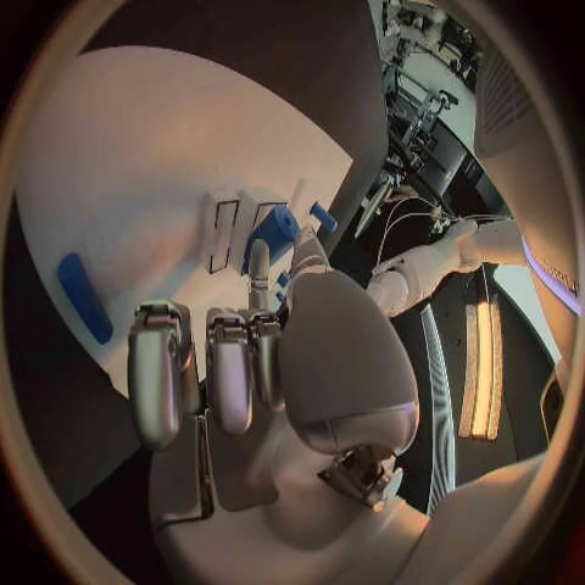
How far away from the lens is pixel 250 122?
0.085m

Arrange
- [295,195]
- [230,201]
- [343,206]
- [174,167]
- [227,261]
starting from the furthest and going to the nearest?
[343,206] → [295,195] → [227,261] → [230,201] → [174,167]

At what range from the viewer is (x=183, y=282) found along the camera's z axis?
0.124 m

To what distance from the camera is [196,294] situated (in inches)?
5.78

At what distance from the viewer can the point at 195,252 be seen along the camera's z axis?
0.118m

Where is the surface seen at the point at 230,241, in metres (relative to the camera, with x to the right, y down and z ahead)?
(-0.047, -0.033, 0.127)

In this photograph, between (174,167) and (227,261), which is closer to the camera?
(174,167)

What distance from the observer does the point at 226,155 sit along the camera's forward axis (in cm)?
8.8

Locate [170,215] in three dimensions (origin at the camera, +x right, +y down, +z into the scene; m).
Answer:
(-0.073, -0.038, 0.082)

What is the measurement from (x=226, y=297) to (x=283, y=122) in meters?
0.165

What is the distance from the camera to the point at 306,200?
21.0cm

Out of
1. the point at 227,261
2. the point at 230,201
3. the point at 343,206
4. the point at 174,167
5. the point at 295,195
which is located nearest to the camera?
the point at 174,167

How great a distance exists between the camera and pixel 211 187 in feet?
0.313

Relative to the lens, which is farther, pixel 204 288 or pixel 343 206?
pixel 343 206

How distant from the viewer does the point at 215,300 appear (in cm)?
18.0

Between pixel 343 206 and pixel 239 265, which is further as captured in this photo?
pixel 343 206

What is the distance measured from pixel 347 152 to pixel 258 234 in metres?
0.216

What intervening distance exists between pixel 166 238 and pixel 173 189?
27mm

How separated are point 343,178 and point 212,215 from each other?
10.62 inches

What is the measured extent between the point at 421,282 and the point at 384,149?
1.191 ft

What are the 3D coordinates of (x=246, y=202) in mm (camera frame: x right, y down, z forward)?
(-31, -53, 113)

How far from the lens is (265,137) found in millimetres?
101

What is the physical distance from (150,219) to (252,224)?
78mm
